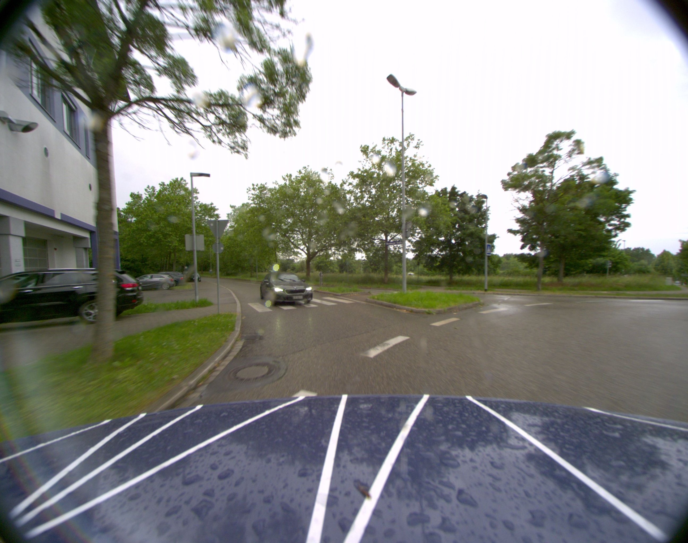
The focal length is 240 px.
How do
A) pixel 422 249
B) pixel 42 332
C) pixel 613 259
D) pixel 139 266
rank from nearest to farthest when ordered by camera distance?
pixel 42 332, pixel 422 249, pixel 613 259, pixel 139 266

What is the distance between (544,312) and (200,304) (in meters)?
14.4

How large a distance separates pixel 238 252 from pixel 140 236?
20038 millimetres

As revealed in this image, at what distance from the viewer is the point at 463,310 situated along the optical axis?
9142 mm

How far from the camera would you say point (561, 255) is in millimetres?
19459

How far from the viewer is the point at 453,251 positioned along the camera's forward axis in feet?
75.2

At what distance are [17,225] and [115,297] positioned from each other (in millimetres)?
8982

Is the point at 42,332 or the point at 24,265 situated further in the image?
the point at 24,265

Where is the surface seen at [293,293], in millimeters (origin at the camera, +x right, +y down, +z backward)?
(-2294, 842, -10694)

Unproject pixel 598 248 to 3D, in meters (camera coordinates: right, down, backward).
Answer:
(19.88, -2.04, -18.99)

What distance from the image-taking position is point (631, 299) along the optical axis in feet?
39.5

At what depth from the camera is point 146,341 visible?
17.8 feet

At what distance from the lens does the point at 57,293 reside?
7071 mm

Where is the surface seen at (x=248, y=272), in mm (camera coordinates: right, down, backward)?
(-23567, -404, -58787)

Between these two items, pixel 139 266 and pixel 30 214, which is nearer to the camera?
pixel 30 214

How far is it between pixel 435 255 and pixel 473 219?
6.31 m

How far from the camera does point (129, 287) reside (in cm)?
799

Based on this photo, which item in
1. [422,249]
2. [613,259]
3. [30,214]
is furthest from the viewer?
[613,259]

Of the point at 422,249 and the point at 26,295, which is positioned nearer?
the point at 26,295

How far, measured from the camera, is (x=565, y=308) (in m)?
9.57

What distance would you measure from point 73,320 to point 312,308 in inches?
299

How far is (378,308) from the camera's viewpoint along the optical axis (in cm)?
1018

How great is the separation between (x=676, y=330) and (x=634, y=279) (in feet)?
60.1
